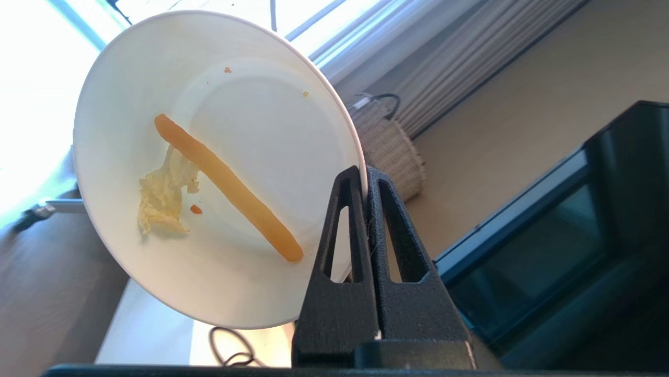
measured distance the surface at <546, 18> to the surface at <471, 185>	74.6 cm.
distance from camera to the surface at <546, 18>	127.0 cm.
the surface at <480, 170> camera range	116.2 cm.
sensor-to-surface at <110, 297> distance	113.1 cm.
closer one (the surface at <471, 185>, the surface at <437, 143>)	The surface at <471, 185>.
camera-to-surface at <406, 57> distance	128.8 cm.
